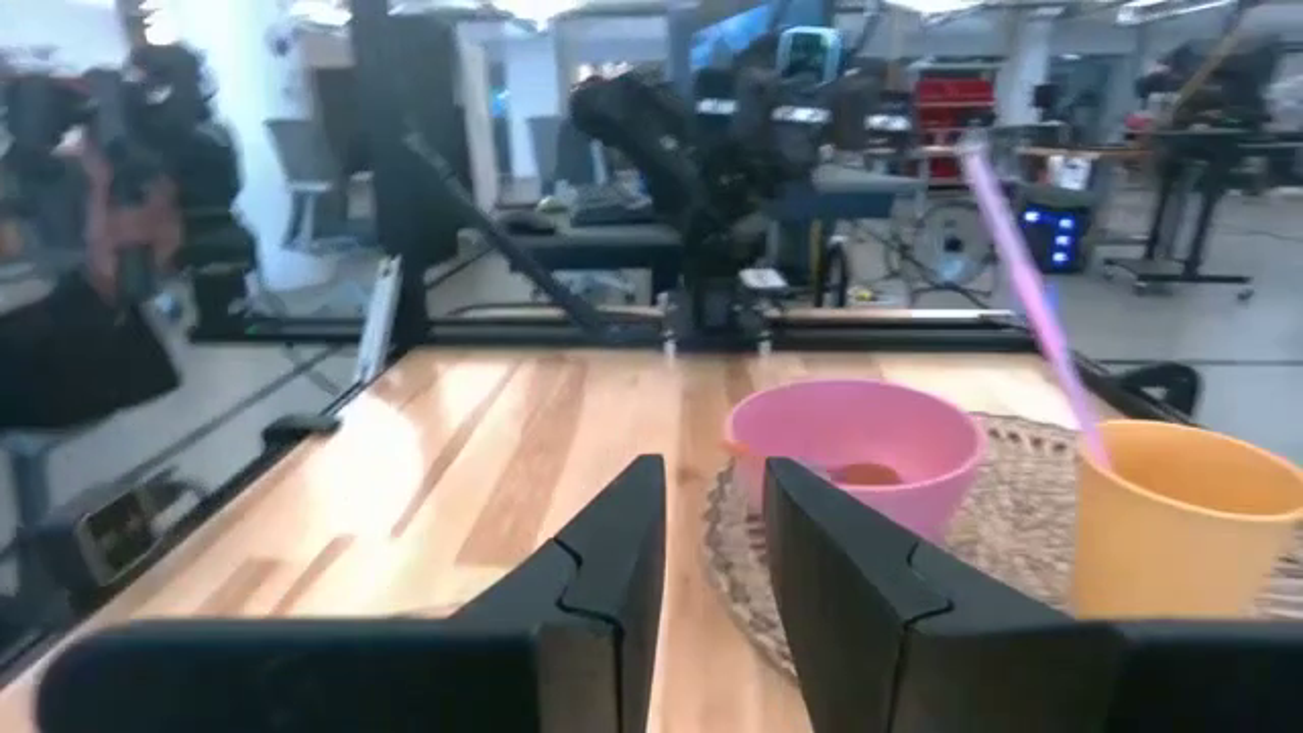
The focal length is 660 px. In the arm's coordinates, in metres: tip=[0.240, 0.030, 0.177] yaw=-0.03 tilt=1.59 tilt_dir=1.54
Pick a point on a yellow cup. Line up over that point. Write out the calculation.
Yellow cup: pixel (1214, 477)
Going straight down, the gripper lands: below the image
Gap right in the image ≈ 0.248 m
Gap up in the image ≈ 0.172 m
Image right, in the arm's axes = (cos(yaw), sin(yaw)) = (cos(-0.03), sin(-0.03)) = (1.000, -0.030)
Image up, in the arm's axes = (-sin(yaw), cos(yaw)) = (0.030, 1.000)
Move = gap right · image right + gap up · image up = 0.248 · (1.000, -0.030) + 0.172 · (0.030, 1.000) = (0.253, 0.165) m
Target = tip + move = (0.240, 0.030) + (0.253, 0.165) = (0.493, 0.195) m
Distance to move = √(0.253² + 0.165²) = 0.302 m
Lined up before moving (within 0.02 m)? 0.302 ≥ 0.02, so no
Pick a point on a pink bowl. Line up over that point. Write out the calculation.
Pink bowl: pixel (829, 424)
Going straight down, the gripper lands: below the image
Gap right in the image ≈ 0.113 m
Gap up in the image ≈ 0.332 m
Image right, in the arm's axes = (cos(yaw), sin(yaw)) = (cos(-0.03), sin(-0.03)) = (1.000, -0.030)
Image up, in the arm's axes = (-sin(yaw), cos(yaw)) = (0.030, 1.000)
Move = gap right · image right + gap up · image up = 0.113 · (1.000, -0.030) + 0.332 · (0.030, 1.000) = (0.123, 0.329) m
Target = tip + move = (0.240, 0.030) + (0.123, 0.329) = (0.363, 0.359) m
Distance to move = √(0.123² + 0.329²) = 0.351 m
Lined up before moving (within 0.02 m)? 0.351 ≥ 0.02, so no
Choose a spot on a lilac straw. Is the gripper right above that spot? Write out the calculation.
Lilac straw: pixel (1061, 357)
Going straight down, the gripper lands: below the image
Gap right in the image ≈ 0.158 m
Gap up in the image ≈ 0.163 m
Image right, in the arm's axes = (cos(yaw), sin(yaw)) = (cos(-0.03), sin(-0.03)) = (1.000, -0.030)
Image up, in the arm's axes = (-sin(yaw), cos(yaw)) = (0.030, 1.000)
Move = gap right · image right + gap up · image up = 0.158 · (1.000, -0.030) + 0.163 · (0.030, 1.000) = (0.163, 0.158) m
Target = tip + move = (0.240, 0.030) + (0.163, 0.158) = (0.403, 0.188) m
Distance to move = √(0.163² + 0.158²) = 0.227 m
Lined up (within 0.02 m)? 0.227 ≥ 0.02, so no
